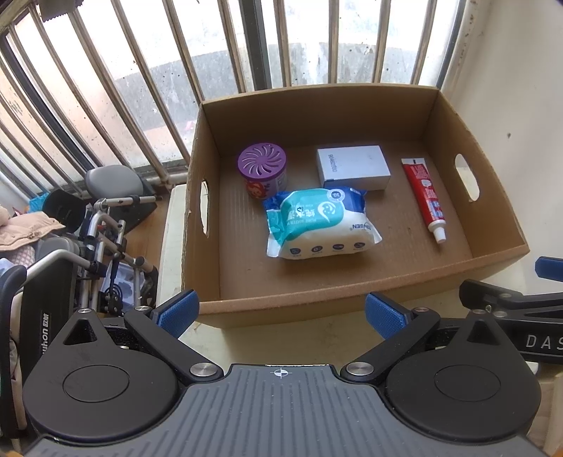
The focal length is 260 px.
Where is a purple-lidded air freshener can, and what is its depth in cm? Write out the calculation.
Location: (260, 164)
Endpoints: (244, 177), (285, 161)
Apparent size = √((285 − 244)² + (177 − 161)²) = 44 px
Physical size ≈ 5.5 cm
Depth = focal length × physical size / apparent size = 260 × 5.5 / 44 = 32.5 cm
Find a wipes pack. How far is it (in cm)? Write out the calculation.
Location: (311, 223)
Endpoints: (269, 227), (366, 217)
Apparent size = √((366 − 269)² + (227 − 217)²) = 98 px
Physical size ≈ 10.7 cm
Depth = focal length × physical size / apparent size = 260 × 10.7 / 98 = 28.4 cm
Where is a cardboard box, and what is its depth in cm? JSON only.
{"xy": [241, 286], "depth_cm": 30.3}
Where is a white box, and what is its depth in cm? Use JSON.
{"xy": [358, 167], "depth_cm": 33.0}
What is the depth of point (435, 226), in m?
0.30
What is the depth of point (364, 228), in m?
0.27
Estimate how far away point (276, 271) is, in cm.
31.0
